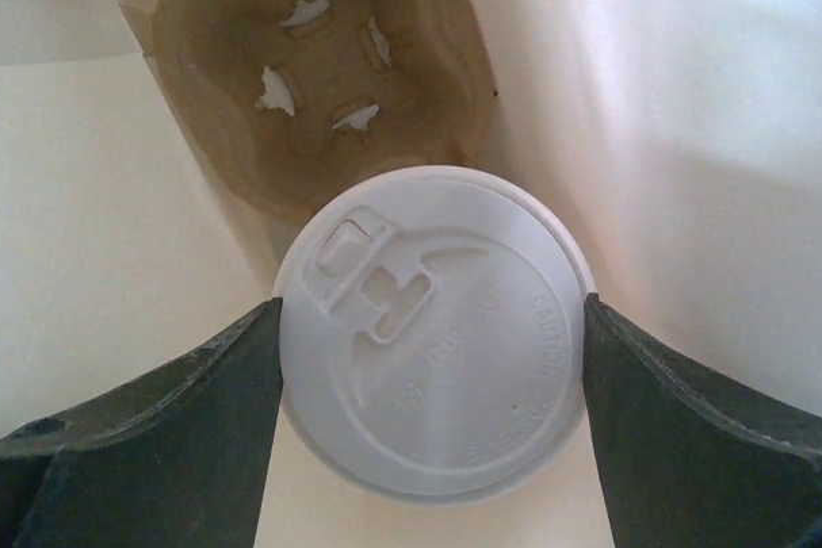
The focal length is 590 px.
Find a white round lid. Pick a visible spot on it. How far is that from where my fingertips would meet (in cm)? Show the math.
Where the fingertips would meet: pixel (433, 314), depth ≈ 14.9 cm
White round lid: pixel (432, 282), depth ≈ 14.5 cm
Forward = object depth - fingertip depth = 14.5 - 14.9 = -0.4 cm
Right of the fingertips ≈ 0.0 cm
Down from the fingertips ≈ -0.8 cm
Straight-line distance = sqrt(forward^2 + right^2 + down^2) = sqrt((-0.4)^2 + 0.0^2 + (-0.8)^2) = 0.9 cm
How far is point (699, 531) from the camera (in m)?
0.081
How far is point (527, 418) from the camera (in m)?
0.147
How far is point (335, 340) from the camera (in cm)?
14.5
